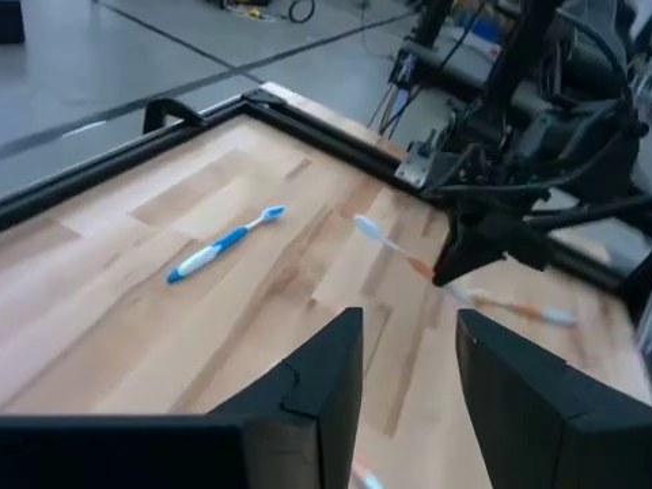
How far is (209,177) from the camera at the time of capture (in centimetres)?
59.5

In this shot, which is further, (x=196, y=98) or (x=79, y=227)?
(x=196, y=98)

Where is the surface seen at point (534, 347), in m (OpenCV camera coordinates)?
(0.039, 0.019, 0.078)

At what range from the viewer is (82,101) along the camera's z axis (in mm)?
2180

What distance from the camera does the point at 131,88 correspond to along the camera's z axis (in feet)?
7.880

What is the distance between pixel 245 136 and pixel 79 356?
0.432 metres

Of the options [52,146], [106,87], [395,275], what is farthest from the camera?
[106,87]

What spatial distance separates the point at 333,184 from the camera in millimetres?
679

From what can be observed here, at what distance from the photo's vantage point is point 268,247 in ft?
1.722

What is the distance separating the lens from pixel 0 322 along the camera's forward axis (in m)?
0.365

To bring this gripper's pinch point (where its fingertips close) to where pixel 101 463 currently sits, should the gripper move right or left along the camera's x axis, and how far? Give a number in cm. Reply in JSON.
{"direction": "left", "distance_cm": 4.0}

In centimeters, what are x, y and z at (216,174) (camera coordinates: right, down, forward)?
(-14.3, -9.3, 60.3)

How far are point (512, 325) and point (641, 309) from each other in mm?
287

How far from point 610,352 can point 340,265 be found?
398mm

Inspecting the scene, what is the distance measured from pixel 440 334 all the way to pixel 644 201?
1.281 ft

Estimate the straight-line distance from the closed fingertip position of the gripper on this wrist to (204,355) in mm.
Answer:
322

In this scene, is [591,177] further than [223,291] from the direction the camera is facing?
No

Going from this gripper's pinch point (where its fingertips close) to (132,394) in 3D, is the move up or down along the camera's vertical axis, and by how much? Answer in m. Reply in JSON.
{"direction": "down", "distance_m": 0.095}

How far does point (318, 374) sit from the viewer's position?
71 millimetres

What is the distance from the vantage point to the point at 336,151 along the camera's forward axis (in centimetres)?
74.8

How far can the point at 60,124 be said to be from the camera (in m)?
1.992

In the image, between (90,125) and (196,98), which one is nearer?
(90,125)

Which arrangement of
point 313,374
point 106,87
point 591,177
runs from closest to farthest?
point 313,374 → point 591,177 → point 106,87

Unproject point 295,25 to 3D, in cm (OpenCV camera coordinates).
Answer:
(-28.1, -209.3, 424.9)

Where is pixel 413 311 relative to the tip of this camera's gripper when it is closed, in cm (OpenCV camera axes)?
(8.4, 6.0, 40.9)

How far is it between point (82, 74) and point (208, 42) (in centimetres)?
110.9

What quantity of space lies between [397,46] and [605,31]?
5.025 m
